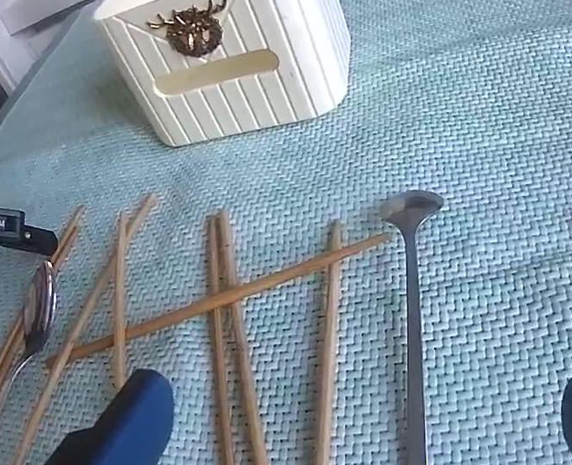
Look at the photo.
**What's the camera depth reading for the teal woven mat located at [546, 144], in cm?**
30.2

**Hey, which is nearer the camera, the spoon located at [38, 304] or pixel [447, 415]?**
pixel [447, 415]

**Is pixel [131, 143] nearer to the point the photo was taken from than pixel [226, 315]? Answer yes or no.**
No.

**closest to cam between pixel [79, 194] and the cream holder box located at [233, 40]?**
cream holder box located at [233, 40]

